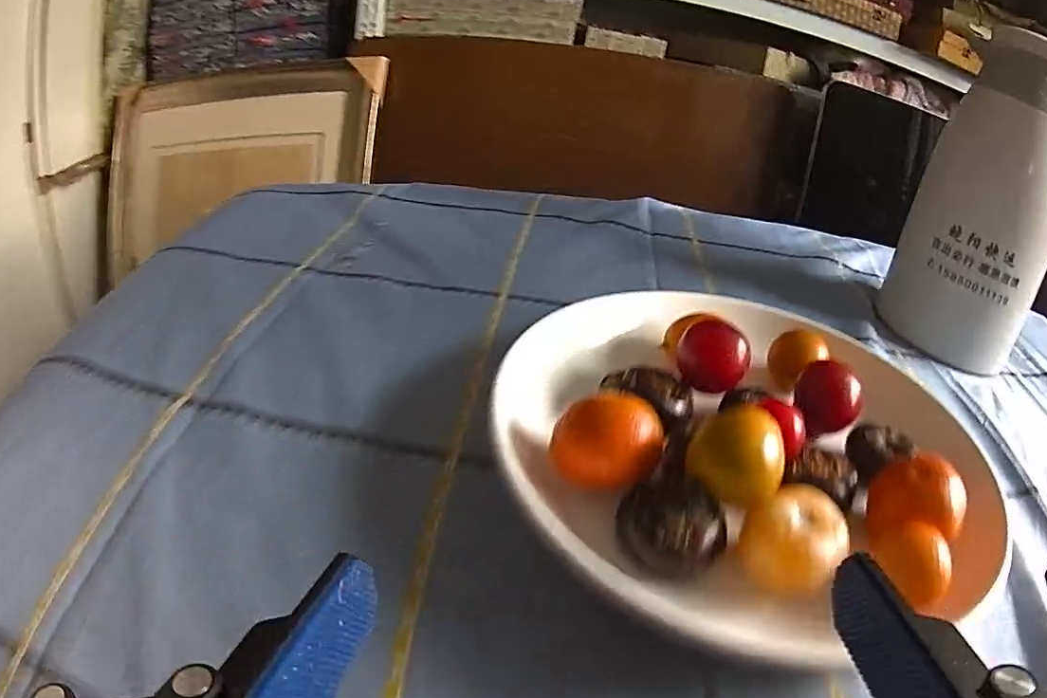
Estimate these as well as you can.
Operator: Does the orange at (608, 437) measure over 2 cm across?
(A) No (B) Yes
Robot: (B)
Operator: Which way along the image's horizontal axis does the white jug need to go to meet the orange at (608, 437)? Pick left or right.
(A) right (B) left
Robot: (B)
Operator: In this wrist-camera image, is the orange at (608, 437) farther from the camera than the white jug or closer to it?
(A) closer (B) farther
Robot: (A)
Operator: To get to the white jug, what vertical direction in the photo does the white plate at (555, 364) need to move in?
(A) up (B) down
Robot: (A)
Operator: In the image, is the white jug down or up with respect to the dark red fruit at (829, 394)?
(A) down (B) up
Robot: (B)
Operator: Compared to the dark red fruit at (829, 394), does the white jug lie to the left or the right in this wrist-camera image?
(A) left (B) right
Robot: (B)
